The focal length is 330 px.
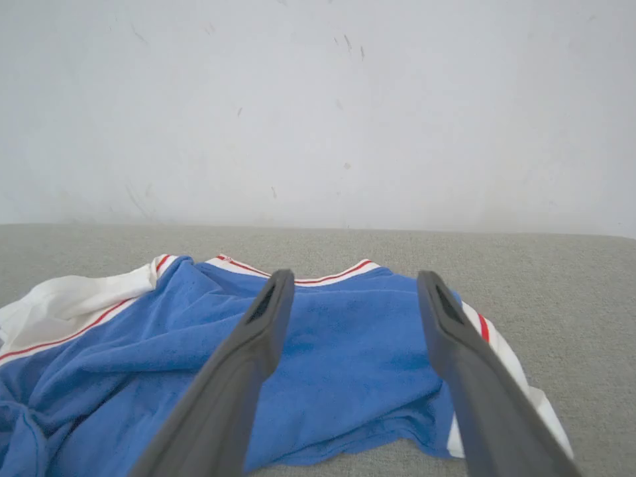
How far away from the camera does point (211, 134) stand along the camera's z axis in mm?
519

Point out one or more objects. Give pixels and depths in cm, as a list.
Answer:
- garment [344,358]: 21.0 cm

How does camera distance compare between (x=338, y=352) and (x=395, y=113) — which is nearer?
(x=338, y=352)

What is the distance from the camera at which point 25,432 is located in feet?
0.609

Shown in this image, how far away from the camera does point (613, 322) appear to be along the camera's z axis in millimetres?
236

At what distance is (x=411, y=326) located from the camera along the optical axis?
0.203m

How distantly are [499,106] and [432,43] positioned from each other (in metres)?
0.116

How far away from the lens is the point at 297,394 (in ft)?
0.633

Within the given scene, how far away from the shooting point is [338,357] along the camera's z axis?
0.695ft

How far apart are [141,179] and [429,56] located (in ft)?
1.608

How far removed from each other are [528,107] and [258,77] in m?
0.354

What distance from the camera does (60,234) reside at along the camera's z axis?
45.7 cm

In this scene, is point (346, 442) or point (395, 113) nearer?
point (346, 442)

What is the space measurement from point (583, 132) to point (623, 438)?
384mm

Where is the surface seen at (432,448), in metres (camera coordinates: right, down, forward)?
(0.064, 0.119, 0.169)

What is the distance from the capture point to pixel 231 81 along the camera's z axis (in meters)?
0.471

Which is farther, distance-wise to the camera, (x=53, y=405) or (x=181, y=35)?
(x=181, y=35)

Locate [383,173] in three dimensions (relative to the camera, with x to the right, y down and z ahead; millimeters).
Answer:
(98, -97, 486)
